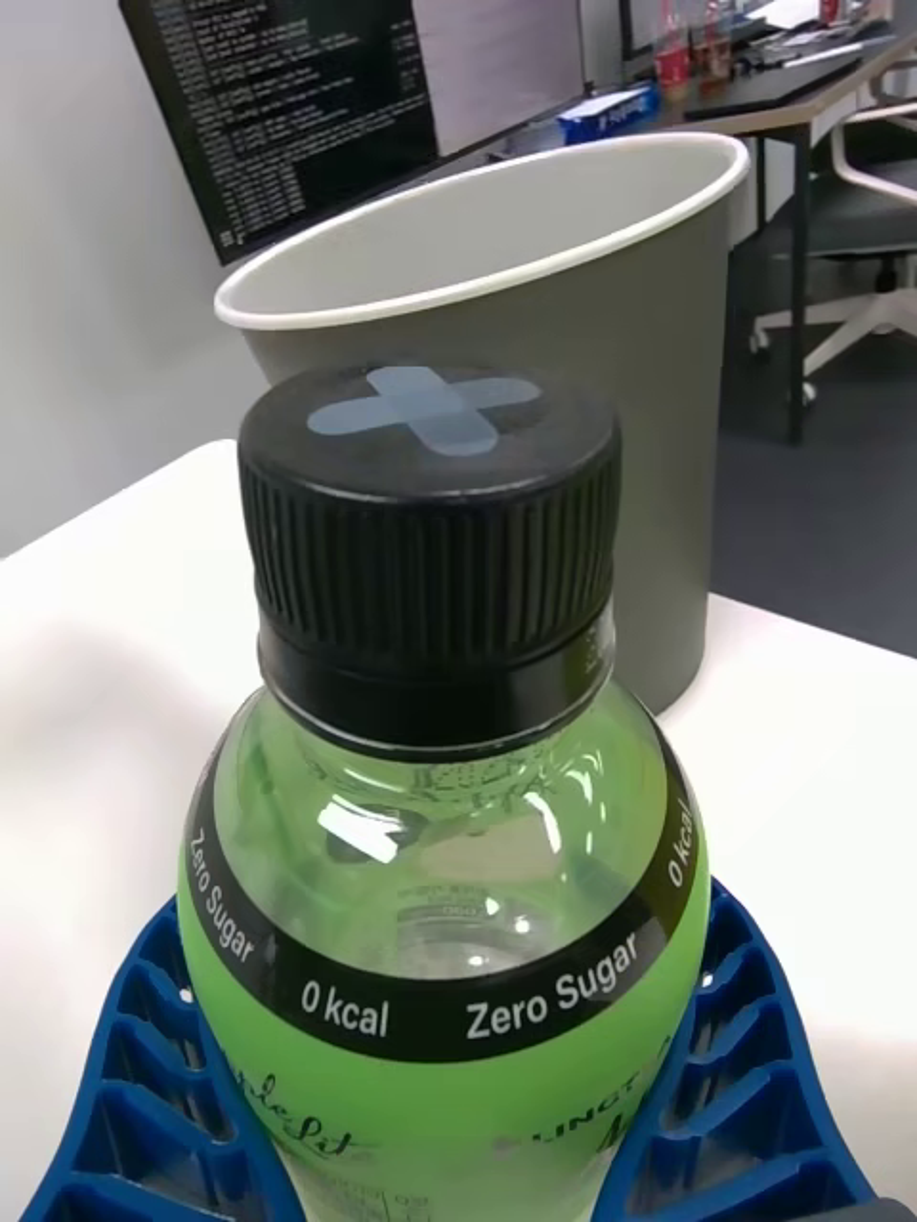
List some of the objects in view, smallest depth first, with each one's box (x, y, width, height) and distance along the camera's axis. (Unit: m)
- gray trash bin: [216, 134, 531, 576], 0.220 m
- black computer monitor: [120, 0, 463, 263], 1.432 m
- office chair: [751, 101, 166, 279], 1.620 m
- blue box: [558, 82, 101, 63], 1.644 m

